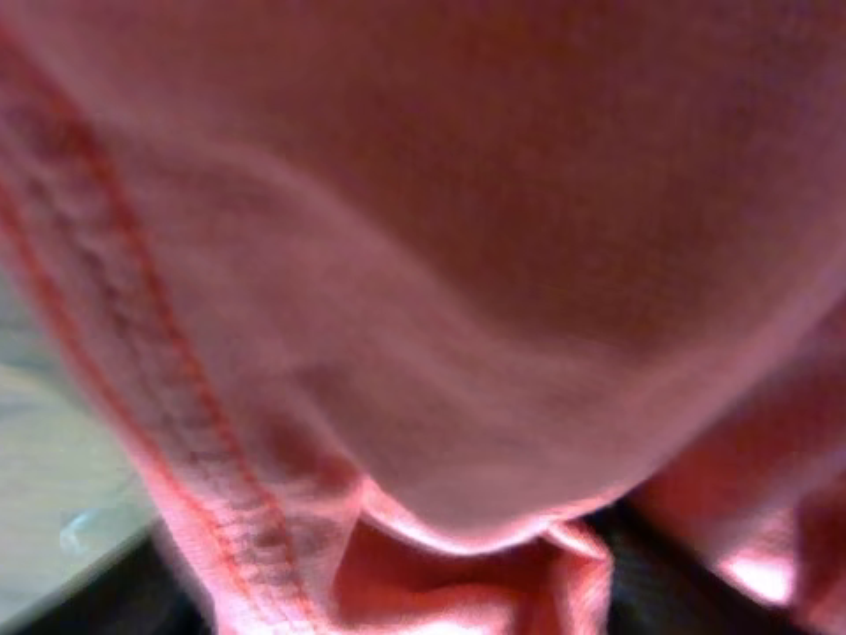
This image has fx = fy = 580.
Input: The gripper should point straight at the red fabric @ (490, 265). How far must it move in each in-plane direction in inches?
Output: right 0.4, then up 2.0
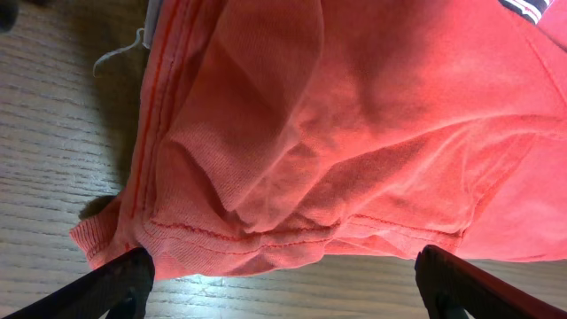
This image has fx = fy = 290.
Input: The gripper should point straight at the red fabric @ (353, 132). How far must it move in each in-plane direction in inches?
Output: right 1.2, then up 1.1
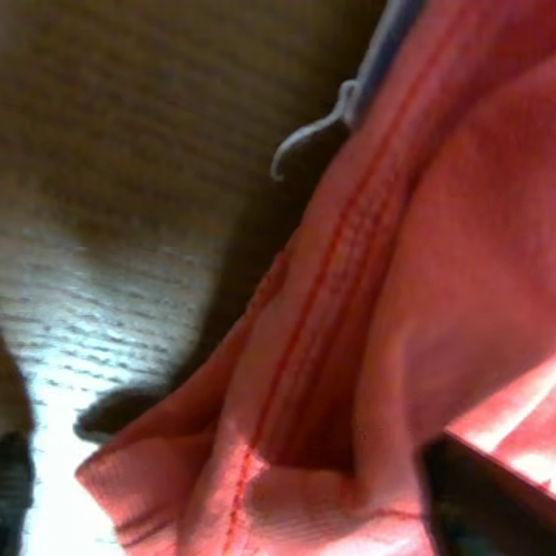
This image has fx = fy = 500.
Input: The gripper should point straight at the red fabric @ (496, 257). How far must it move in each in-plane direction in inches?
Output: right 1.9, then up 1.5
